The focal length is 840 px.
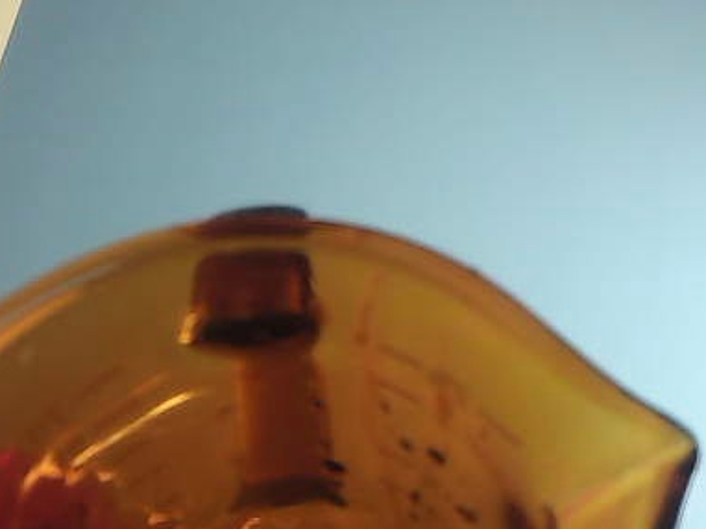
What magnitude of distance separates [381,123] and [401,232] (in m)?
0.092

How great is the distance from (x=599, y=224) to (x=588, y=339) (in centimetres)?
9.3

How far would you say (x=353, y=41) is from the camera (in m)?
0.685

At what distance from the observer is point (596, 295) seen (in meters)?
0.660

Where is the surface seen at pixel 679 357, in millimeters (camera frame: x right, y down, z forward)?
(254, 72, 657)

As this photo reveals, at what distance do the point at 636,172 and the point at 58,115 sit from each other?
18.22 inches

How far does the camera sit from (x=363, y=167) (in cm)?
66.2

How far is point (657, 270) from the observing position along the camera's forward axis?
2.191 ft

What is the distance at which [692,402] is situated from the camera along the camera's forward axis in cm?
65.3

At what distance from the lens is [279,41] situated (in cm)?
67.9

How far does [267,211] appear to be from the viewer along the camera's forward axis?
648mm

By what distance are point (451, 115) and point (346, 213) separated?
12.2cm

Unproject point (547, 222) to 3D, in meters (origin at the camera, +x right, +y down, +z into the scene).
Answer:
(0.156, -0.033, 0.667)

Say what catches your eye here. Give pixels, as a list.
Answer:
- amber cup [311, 467]

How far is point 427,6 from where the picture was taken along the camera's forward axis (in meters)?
0.699
